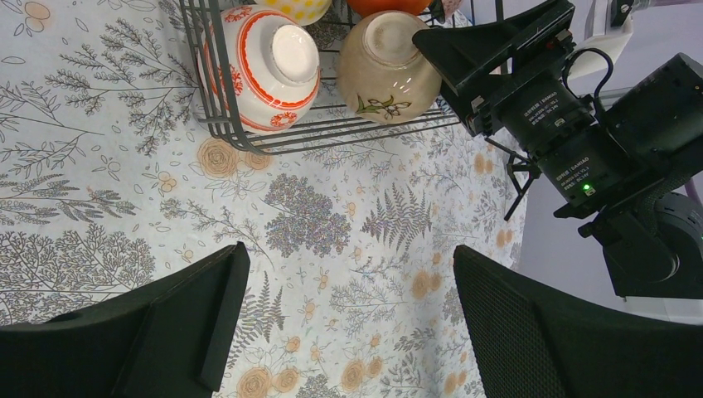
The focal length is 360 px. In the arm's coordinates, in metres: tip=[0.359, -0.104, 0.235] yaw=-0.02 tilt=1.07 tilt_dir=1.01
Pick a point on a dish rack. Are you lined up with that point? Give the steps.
Dish rack: pixel (348, 133)
Going straight down, the gripper lands at: (174, 219)
Error right in the image ≈ 0.203 m
Error up in the image ≈ 0.097 m
Image right, in the arm's axes = (cos(yaw), sin(yaw)) = (cos(-0.02), sin(-0.02)) = (1.000, -0.020)
Image up, in the arm's axes = (-sin(yaw), cos(yaw)) = (0.020, 1.000)
Move = error right × image right + error up × image up = 0.203 × (1.000, -0.020) + 0.097 × (0.020, 1.000) = (0.205, 0.093) m
New position = tip + move = (0.359, -0.104) + (0.205, 0.093) = (0.564, -0.011) m
Length of the move = √(0.205² + 0.093²) = 0.225 m
Lined up (within 0.02 m)? 0.225 ≥ 0.02, so no
